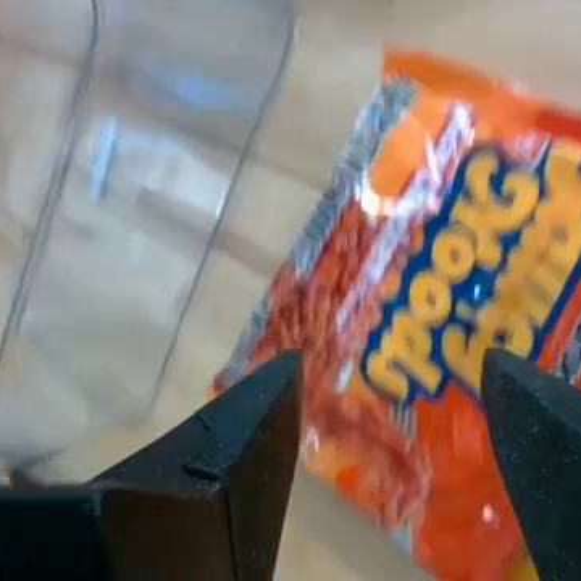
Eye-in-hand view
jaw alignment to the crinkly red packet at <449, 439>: 1.5 centimetres right / 3.3 centimetres down
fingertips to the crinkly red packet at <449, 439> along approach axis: 2.4 centimetres
